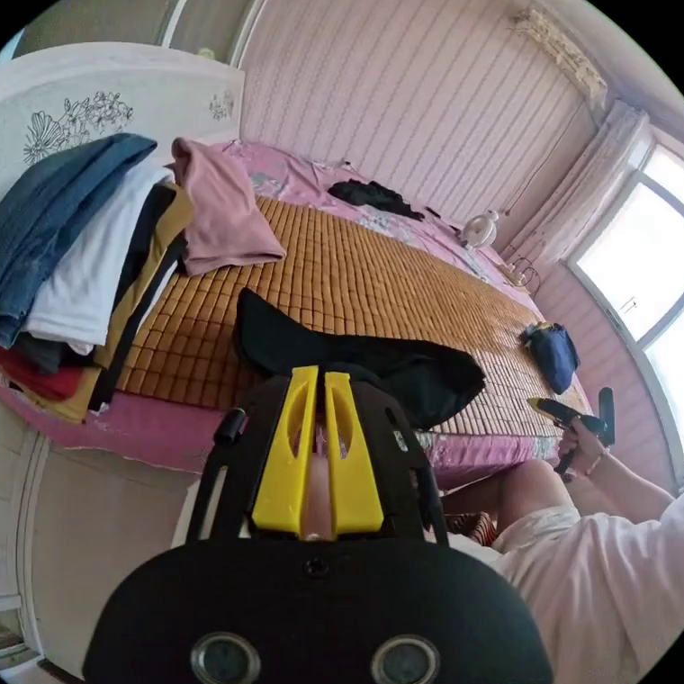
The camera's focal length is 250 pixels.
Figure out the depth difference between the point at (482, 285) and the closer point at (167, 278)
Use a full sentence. With the point at (167, 278) set to zero depth, the point at (482, 285) sits at 778 millimeters.
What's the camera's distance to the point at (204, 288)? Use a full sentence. From the lens, the point at (204, 288) is about 473 millimeters away.
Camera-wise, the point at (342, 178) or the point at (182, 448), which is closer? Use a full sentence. Depth-wise, of the point at (342, 178) and the point at (182, 448), the nearer is the point at (182, 448).
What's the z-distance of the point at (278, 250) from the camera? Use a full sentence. From the viewpoint of this photo, the point at (278, 250) is 586 millimeters away.
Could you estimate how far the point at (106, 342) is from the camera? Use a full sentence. In camera coordinates, the point at (106, 342) has a depth of 239 millimeters.
